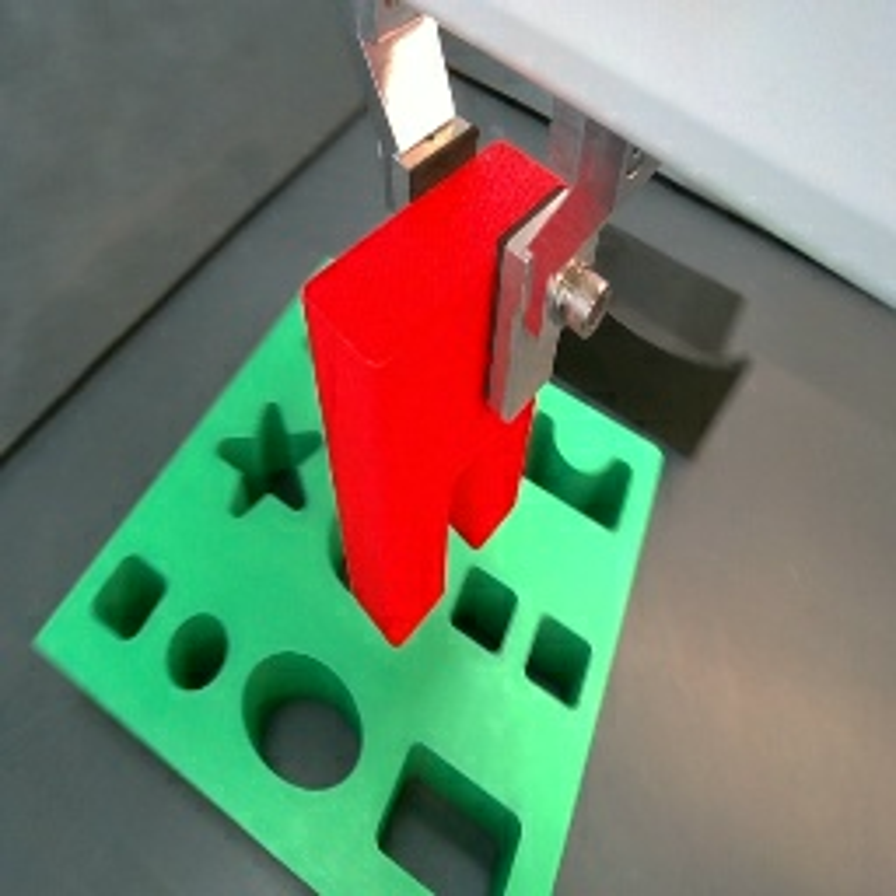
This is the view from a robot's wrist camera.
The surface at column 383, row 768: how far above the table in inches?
About 1.9 inches
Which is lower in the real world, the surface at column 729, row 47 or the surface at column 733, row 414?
The surface at column 733, row 414
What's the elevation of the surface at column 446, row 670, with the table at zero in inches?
About 1.9 inches
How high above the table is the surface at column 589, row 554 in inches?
About 1.9 inches
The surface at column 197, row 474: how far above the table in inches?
About 2.0 inches
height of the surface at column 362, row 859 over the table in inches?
About 1.9 inches
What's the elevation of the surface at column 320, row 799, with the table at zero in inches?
About 1.9 inches
